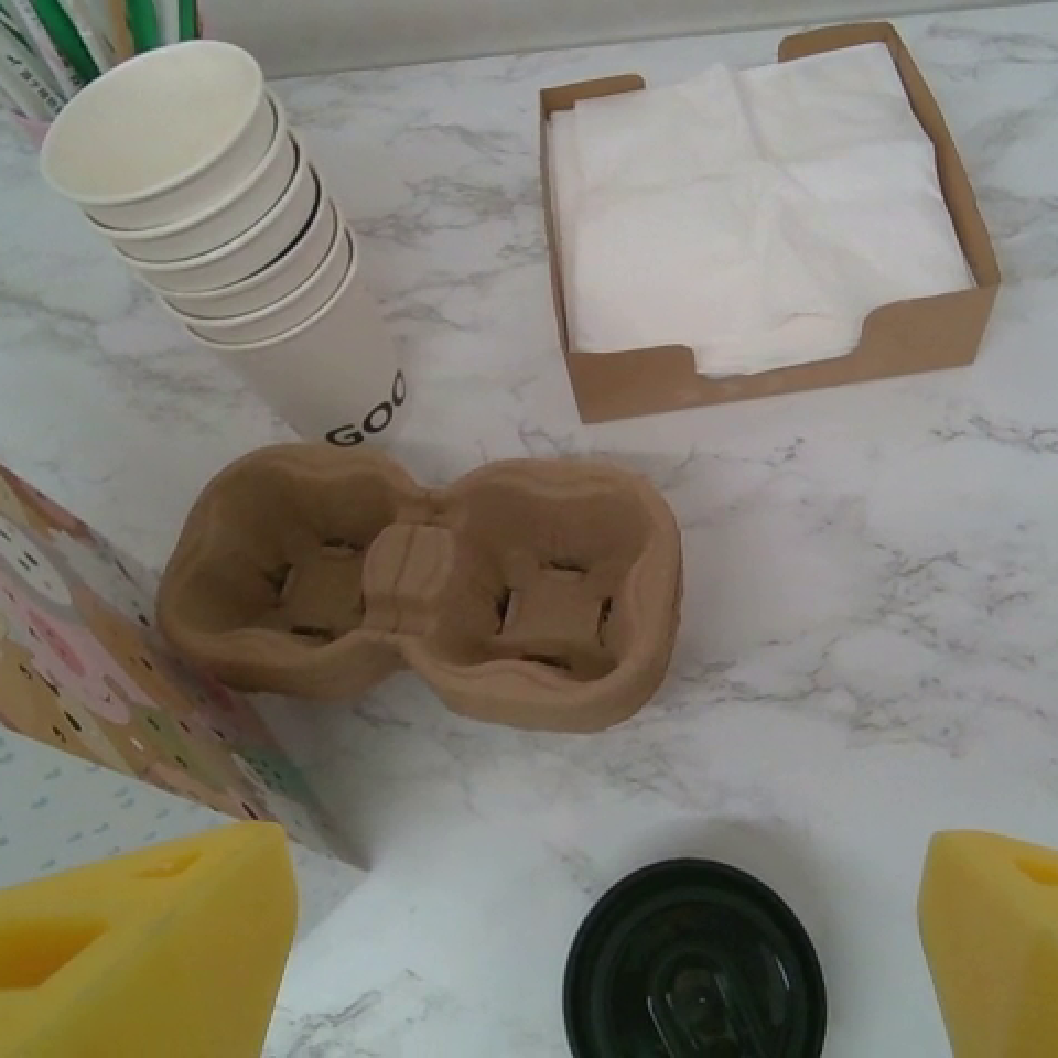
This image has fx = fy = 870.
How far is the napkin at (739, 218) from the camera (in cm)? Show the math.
True size ≈ 19.8 cm
Edges: (562, 253), (938, 180)
Apparent size = sqrt((938 - 562)^2 + (253 - 180)^2) = 383 px
Distance from the camera = focal length * true size / apparent size = 870 * 19.8 / 383 = 45.0 cm
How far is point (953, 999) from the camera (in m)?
0.09
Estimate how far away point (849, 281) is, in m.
0.43
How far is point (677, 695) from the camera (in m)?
0.38
